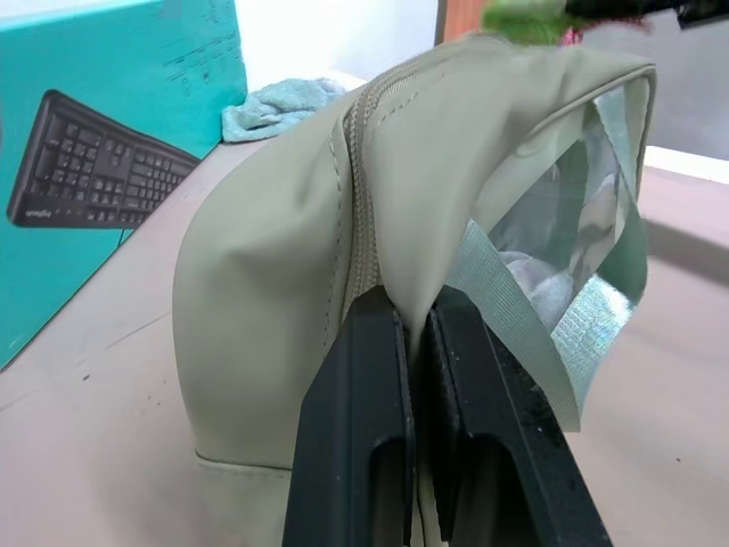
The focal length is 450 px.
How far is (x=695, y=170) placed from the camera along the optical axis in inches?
20.28

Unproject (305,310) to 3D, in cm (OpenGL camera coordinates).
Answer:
(-1.4, -0.9, -10.6)

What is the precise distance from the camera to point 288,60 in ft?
2.58

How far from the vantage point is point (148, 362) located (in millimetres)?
255

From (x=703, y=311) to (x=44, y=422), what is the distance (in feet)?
1.31

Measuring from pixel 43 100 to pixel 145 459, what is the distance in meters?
0.23

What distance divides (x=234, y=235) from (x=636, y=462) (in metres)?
0.21

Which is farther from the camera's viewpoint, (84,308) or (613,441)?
(84,308)

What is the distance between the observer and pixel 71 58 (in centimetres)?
29.8

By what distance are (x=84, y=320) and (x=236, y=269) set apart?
0.24 metres

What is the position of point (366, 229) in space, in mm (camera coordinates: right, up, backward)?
(0, 9, -98)

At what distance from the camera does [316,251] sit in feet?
0.33

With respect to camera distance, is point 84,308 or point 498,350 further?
point 84,308

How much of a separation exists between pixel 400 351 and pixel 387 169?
42 millimetres

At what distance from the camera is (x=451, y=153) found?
9.5 centimetres

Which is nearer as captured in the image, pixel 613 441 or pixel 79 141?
pixel 613 441

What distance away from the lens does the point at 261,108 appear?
56.6 centimetres

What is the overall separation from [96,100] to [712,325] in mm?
451

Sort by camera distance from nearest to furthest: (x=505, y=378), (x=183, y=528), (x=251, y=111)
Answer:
(x=505, y=378), (x=183, y=528), (x=251, y=111)

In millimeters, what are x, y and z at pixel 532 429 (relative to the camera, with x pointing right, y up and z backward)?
(23, -21, -60)

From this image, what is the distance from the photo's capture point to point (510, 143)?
11.6cm

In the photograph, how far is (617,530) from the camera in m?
0.18

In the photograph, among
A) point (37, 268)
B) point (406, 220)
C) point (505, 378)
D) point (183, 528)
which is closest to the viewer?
point (505, 378)
